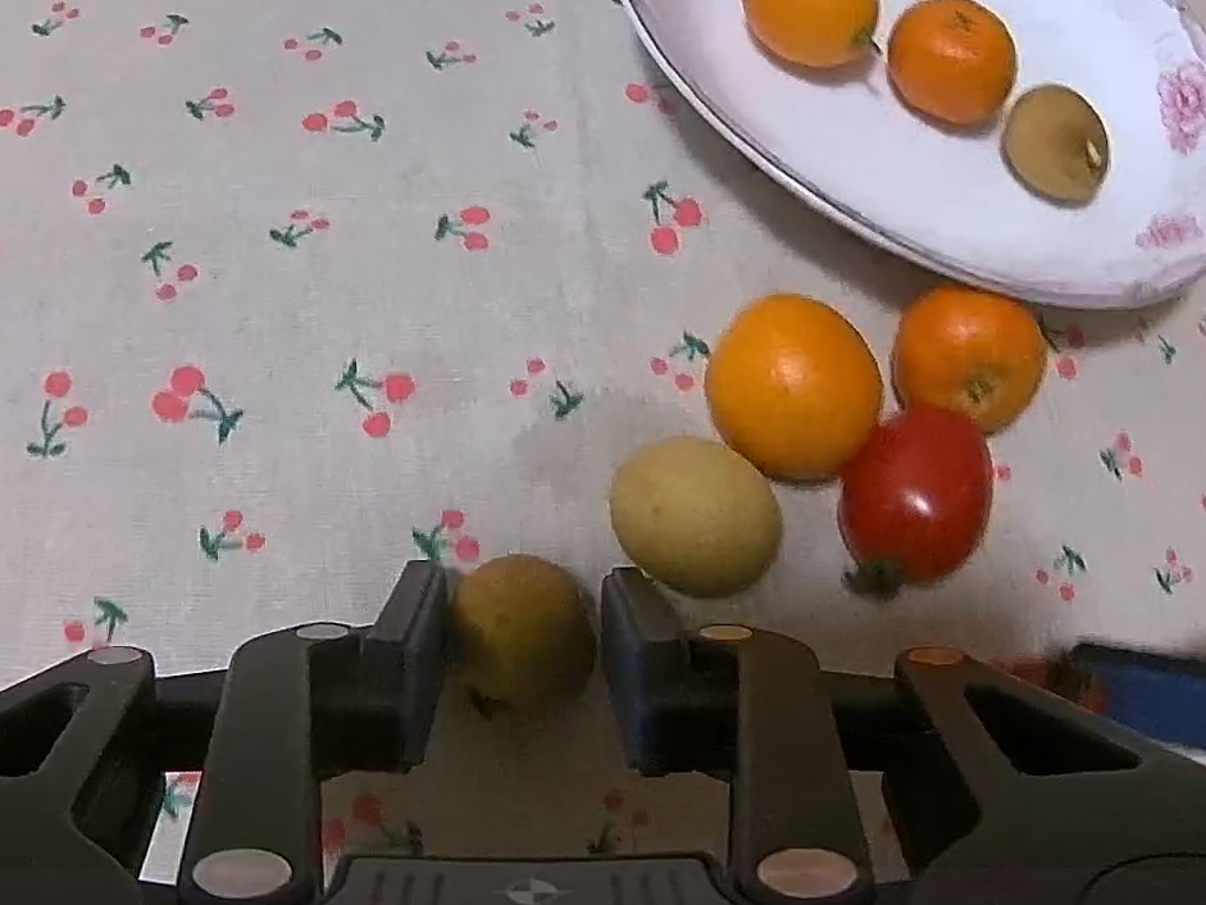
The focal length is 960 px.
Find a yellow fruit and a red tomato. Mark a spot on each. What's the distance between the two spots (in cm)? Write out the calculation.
Yellow fruit: pixel (693, 515), depth ≈ 16.2 cm
Red tomato: pixel (915, 492), depth ≈ 16.5 cm
Gap in the image plane ≈ 4.3 cm
Depth gap = 16.5 − 16.2 = 0.3 cm
Total distance = √(gap in the image plane² + depth gap²) = √(4.3² + 0.3²) = 4.3 cm
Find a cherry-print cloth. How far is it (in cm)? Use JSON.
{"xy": [150, 146], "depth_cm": 21.0}
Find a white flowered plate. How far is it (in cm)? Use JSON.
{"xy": [1161, 262], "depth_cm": 19.1}
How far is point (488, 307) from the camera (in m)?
0.20
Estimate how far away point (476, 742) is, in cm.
16.3
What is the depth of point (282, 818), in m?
0.07
